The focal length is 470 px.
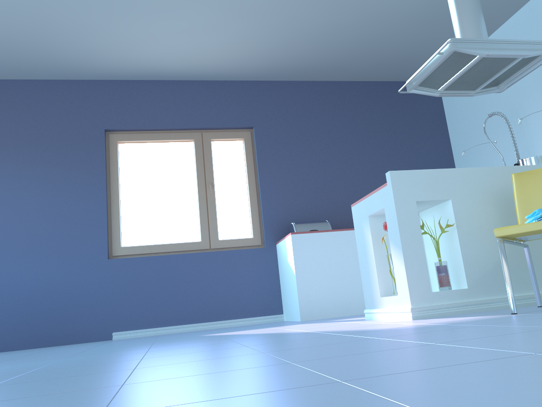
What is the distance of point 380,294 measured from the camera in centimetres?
278

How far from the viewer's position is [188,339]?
9.06 feet

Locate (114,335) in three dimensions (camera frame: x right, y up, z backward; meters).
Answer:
(-1.38, -1.16, -4.13)

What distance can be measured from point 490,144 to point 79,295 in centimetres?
416

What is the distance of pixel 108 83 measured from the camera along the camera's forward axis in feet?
15.3

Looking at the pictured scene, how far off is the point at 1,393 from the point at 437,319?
1801 millimetres

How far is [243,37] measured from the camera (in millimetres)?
4188

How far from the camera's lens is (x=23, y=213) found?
4222mm

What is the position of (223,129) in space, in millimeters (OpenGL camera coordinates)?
(-491, 765, -4865)

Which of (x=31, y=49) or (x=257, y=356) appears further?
(x=31, y=49)

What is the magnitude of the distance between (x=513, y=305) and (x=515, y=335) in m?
0.91

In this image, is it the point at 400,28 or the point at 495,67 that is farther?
the point at 400,28

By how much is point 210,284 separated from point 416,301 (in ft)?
7.83

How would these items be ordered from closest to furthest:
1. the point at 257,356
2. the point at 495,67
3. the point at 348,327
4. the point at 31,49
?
1. the point at 257,356
2. the point at 348,327
3. the point at 495,67
4. the point at 31,49

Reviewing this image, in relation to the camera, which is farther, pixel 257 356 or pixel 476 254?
pixel 476 254

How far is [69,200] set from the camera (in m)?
4.33

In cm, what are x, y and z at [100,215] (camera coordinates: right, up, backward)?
(-158, -11, -435)

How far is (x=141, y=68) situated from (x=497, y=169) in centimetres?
332

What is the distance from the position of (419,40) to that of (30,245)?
409 cm

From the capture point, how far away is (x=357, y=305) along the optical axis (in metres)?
4.03

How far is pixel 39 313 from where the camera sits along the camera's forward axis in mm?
4058

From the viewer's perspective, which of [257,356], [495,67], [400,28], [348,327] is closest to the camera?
[257,356]

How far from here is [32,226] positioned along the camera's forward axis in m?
4.21
